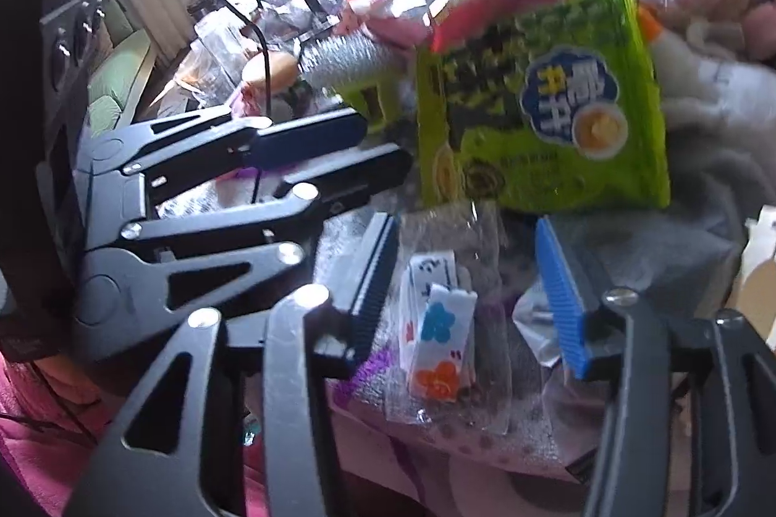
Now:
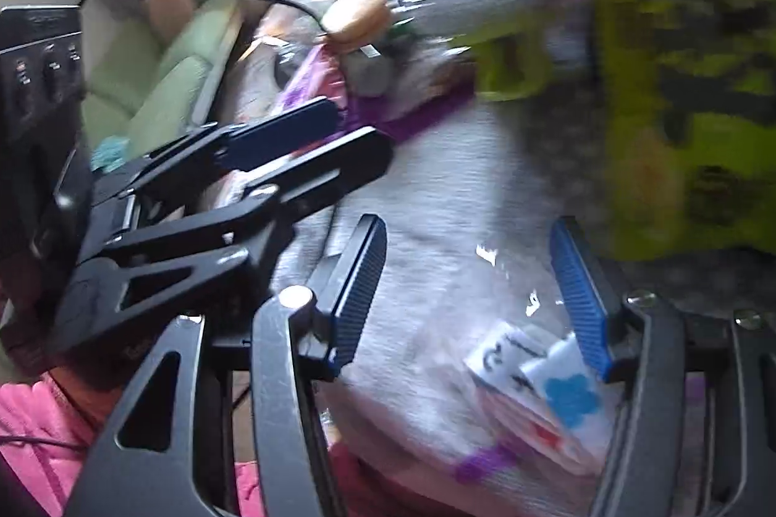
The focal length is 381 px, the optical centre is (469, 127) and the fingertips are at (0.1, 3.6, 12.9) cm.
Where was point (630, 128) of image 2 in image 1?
[434, 144]
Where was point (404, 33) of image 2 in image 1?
[303, 86]
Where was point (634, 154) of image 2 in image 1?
[438, 160]
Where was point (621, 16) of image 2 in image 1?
[431, 74]
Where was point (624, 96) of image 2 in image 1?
[429, 123]
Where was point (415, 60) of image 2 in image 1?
[309, 106]
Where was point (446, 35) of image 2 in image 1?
[330, 88]
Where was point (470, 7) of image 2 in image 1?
[345, 68]
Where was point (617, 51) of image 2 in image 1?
[428, 96]
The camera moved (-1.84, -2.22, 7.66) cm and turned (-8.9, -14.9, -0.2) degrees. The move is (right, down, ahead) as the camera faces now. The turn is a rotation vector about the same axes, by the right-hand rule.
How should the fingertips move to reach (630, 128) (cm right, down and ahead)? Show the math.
In image 1: (434, 144)
Lens distortion: too large to triangulate
Depth ≈ 11.2 cm
Right of the camera ≈ 5.1 cm
Down from the camera ≈ 0.0 cm
Offset = (right, down, depth) − fingertips = (5.1, 0.0, 11.2) − (0.1, 3.6, 12.9) = (5.0, -3.6, -1.7) cm
If I closed now, would that point be between the fingertips? no
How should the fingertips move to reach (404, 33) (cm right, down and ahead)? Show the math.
In image 1: (303, 86)
Lens distortion: small
Without the rotation = (303, 86) rotated by (8.9, 14.9, 0.2) degrees = (409, 29)
Parallax in x = 409 − 404 = 5 px, too small to triangulate
Depth ≈ 23.6 cm
Right of the camera ≈ -4.2 cm
Down from the camera ≈ -6.1 cm
Offset = (right, down, depth) − fingertips = (-4.2, -6.1, 23.6) − (0.1, 3.6, 12.9) = (-4.3, -9.7, 10.7) cm
If I closed now, would that point be between the fingertips? no
